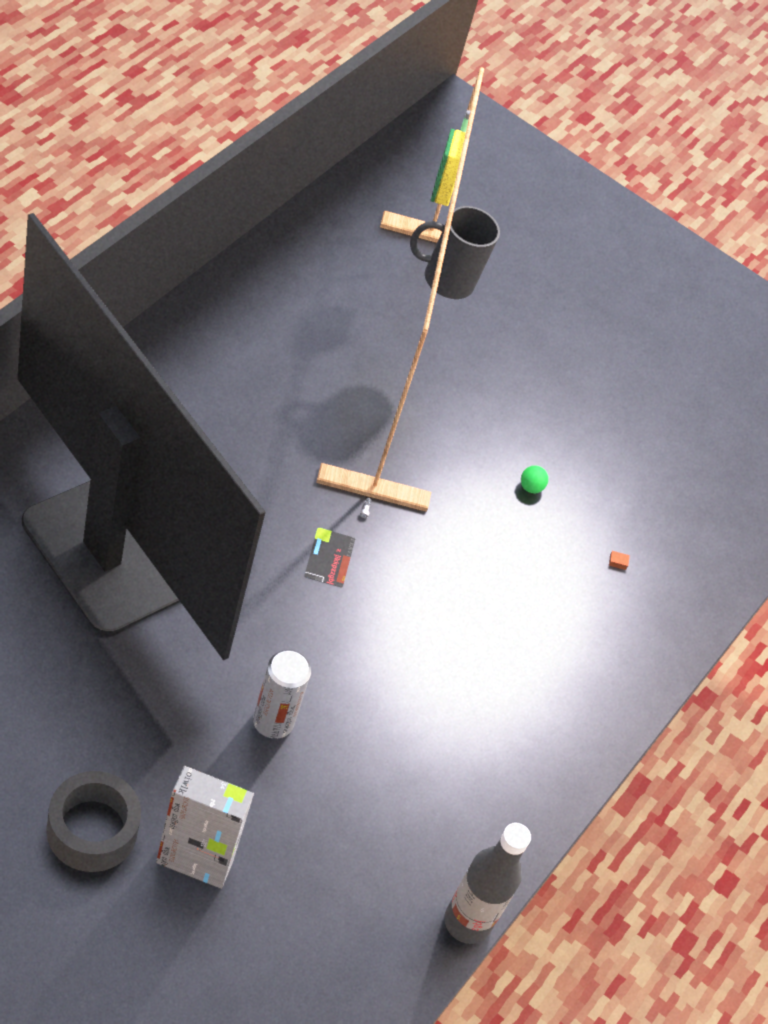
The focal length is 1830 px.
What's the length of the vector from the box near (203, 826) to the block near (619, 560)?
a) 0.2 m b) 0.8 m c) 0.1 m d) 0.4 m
b
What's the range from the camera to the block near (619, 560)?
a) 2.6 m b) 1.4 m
a
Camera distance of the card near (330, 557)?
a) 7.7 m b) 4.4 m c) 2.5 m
c
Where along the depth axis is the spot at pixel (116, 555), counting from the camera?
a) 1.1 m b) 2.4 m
b
